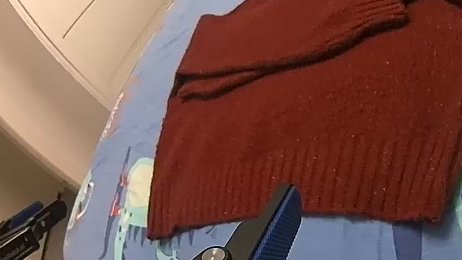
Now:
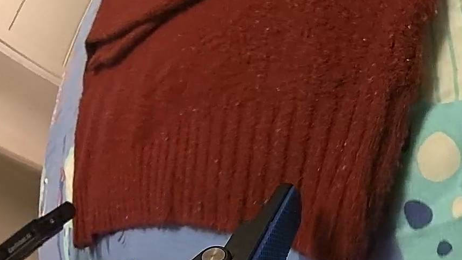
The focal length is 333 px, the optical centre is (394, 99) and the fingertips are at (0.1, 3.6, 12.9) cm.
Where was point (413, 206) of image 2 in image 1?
out of view
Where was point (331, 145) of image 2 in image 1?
[422, 160]
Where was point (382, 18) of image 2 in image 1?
[453, 94]
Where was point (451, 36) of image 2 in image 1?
out of view
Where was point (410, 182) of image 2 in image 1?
out of view
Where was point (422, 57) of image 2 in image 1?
out of view
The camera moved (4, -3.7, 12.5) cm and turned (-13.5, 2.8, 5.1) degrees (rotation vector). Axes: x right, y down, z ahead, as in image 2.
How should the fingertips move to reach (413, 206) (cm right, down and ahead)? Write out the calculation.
In image 1: out of view, so can't triangulate
Depth by eye: about 14.0 cm
Right of the camera: about 0.8 cm
Down from the camera: about 4.7 cm
From the fingertips = (right, down, depth) - fingertips = (0.8, 4.7, 14.0) - (0.1, 3.6, 12.9) = (0.7, 1.1, 1.1) cm
Between the fingers? maybe
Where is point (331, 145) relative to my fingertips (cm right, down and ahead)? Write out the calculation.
In image 1: (422, 160)
Lens distortion: small
With the camera's turn undone = (422, 160) rotated by (13.5, -2.8, -5.1) degrees = (407, 79)
Parallax in x = 407 - 331 = 76 px
Pixels from centre = 407 - 394 = 13 px
Depth = (focal length * move right - pixels from centre * move ahead) / parallax = (333 * 4 - 13 * 12.5) / 76 = (1332 - 162.5) / 76 = 1169.5 / 76 = 15.4 cm
Right of the camera = (x - centre x) * depth / focal length = (331 - 394) * 15.4 / 333 = -2.9 cm
Down from the camera = (y - centre y) * depth / focal length = (145 - 99) * 15.4 / 333 = 2.1 cm
From the fingertips = (right, down, depth) - fingertips = (-2.9, 2.1, 15.4) - (0.1, 3.6, 12.9) = (-3.0, -1.5, 2.5) cm
Between the fingers? no
